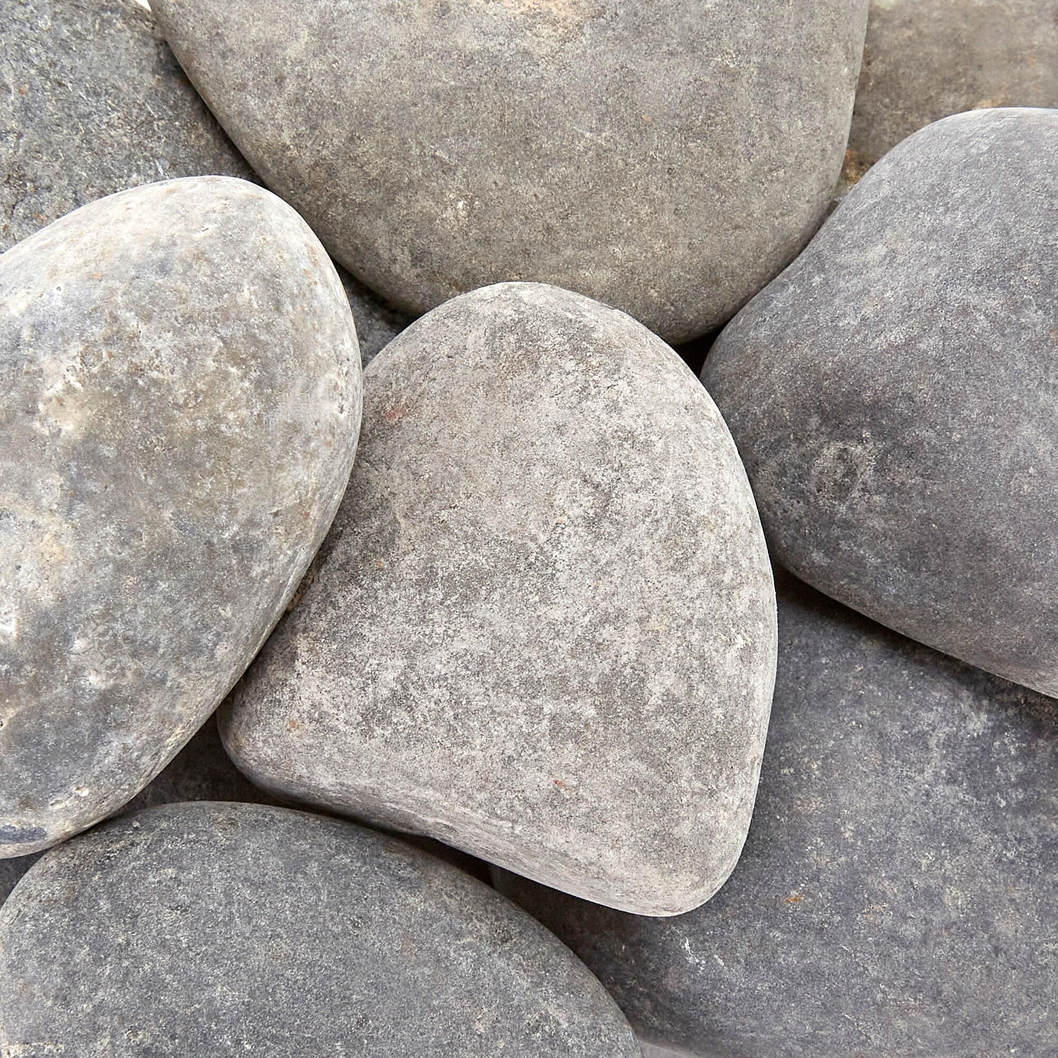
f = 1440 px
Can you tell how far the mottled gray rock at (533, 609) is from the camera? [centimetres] Approximately 17.9 centimetres
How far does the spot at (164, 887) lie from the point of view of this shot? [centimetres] Approximately 18.1 centimetres
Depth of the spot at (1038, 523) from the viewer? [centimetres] Approximately 18.6 centimetres
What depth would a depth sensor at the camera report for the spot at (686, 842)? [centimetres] Approximately 18.1 centimetres
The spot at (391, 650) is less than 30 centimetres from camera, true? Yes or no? Yes
